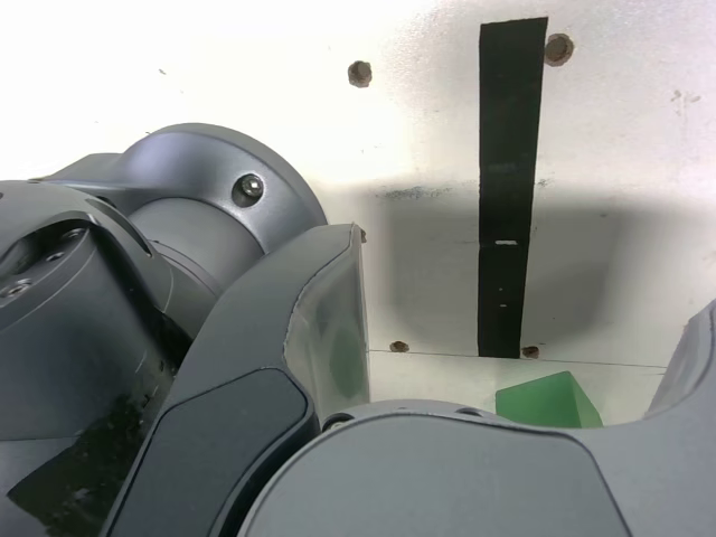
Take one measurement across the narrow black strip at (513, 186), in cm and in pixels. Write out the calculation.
Physical span ~ 2.0 cm
Edge pixels: (480, 184), (533, 188)
Span in the image = sqrt((533 - 480)**2 + (188 - 184)**2) = 53 px
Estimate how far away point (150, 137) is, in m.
0.175
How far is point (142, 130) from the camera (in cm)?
18.4
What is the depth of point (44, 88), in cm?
18.3
